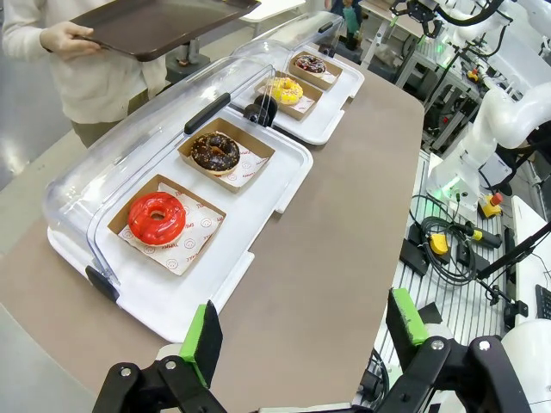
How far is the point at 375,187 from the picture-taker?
0.676 m

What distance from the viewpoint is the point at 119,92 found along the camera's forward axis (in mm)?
601

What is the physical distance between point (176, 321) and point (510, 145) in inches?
35.77

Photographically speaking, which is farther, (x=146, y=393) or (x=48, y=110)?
(x=48, y=110)

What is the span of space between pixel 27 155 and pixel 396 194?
1.687 meters

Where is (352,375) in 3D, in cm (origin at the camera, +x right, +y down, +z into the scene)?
(12.2, 25.9, 43.5)

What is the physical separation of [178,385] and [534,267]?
121.5 centimetres

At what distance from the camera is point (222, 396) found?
14.63 inches

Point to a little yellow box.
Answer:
(437,243)

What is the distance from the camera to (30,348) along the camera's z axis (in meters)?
0.783

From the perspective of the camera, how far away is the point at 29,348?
0.781 meters

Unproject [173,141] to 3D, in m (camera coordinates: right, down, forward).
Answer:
(-0.123, -0.084, 0.358)

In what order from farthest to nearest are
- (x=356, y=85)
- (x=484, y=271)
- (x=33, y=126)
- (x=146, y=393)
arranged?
(x=33, y=126)
(x=356, y=85)
(x=484, y=271)
(x=146, y=393)

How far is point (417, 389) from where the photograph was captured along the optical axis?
70mm

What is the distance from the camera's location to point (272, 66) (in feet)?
1.667

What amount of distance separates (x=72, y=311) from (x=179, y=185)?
266 mm

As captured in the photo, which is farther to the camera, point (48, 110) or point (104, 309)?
point (48, 110)

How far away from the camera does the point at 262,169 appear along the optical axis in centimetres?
59.8
